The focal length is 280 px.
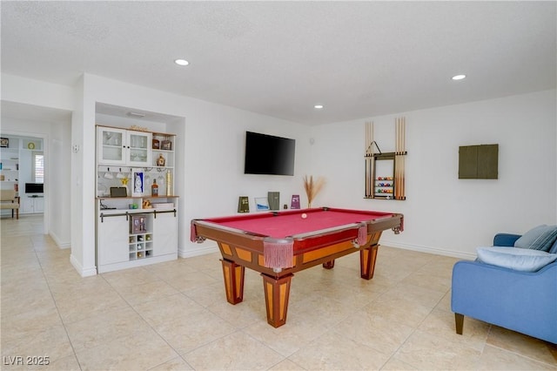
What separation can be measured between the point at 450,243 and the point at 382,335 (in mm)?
3274

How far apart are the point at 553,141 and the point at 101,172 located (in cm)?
649

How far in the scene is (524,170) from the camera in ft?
13.6

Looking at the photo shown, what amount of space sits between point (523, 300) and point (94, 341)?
3166 mm

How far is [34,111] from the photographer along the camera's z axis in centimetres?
423

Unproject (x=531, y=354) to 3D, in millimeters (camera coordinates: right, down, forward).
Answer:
(1834, 1222, 2066)

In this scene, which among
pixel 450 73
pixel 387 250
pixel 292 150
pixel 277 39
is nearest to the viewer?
pixel 277 39

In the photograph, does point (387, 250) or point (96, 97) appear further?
point (387, 250)

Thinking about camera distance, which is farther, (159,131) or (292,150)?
(292,150)

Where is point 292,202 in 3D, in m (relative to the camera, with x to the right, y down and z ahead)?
(0.31, 0.37, 6.21)

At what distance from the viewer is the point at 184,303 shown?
2859mm

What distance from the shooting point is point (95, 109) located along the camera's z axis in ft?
12.6

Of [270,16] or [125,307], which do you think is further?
[125,307]

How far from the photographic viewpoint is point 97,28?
2.45 m

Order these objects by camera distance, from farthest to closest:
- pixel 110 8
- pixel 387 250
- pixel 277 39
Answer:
pixel 387 250 > pixel 277 39 > pixel 110 8

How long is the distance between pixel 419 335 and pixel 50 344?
2839mm

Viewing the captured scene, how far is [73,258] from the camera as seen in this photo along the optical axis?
4066mm

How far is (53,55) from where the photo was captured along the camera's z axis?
302 cm

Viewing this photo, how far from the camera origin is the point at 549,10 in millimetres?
2107

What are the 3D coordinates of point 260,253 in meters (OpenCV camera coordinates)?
(-0.13, 0.52, 2.15)

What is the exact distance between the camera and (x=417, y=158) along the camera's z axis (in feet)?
16.8

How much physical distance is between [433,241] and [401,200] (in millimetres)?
880

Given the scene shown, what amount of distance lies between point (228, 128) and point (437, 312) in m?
4.05
